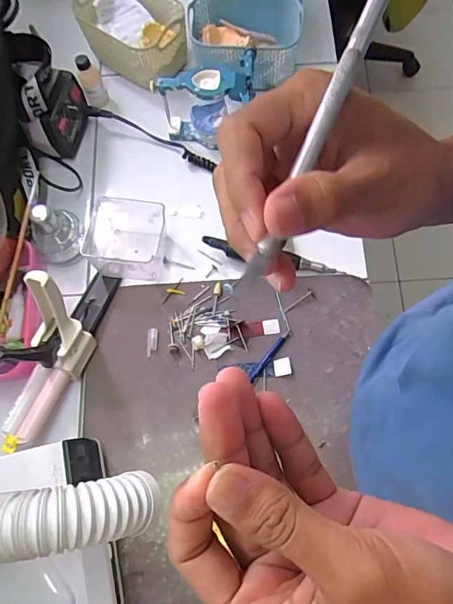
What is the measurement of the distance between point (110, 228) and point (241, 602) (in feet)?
1.994

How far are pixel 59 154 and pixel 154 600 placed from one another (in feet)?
2.090

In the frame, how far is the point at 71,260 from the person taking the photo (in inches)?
26.22

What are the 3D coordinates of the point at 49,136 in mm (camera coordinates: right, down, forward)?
(-253, -230, 696)

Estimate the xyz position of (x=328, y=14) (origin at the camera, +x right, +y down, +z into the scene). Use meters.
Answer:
(0.184, -0.494, 0.841)

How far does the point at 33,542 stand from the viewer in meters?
0.368

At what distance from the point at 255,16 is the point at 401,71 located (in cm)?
125.9

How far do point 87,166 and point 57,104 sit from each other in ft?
0.309

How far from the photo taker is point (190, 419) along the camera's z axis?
565 millimetres

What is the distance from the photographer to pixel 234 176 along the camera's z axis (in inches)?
7.14

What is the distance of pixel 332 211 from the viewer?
174 mm

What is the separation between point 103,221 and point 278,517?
0.608 m

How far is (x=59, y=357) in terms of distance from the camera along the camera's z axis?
55.8 centimetres

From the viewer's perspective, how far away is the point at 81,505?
0.389m

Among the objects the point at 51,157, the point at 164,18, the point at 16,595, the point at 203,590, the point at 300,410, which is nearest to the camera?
the point at 203,590

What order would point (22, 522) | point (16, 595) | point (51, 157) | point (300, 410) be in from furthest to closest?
point (51, 157) > point (300, 410) > point (16, 595) > point (22, 522)

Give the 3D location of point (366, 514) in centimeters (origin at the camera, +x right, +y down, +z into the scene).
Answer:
(5.9, 9.1, 17.5)

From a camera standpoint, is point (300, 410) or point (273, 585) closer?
point (273, 585)

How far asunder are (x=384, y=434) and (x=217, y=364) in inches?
9.85

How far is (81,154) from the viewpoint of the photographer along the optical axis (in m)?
0.744

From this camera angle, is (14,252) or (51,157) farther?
(51,157)

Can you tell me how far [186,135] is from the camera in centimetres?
74.2
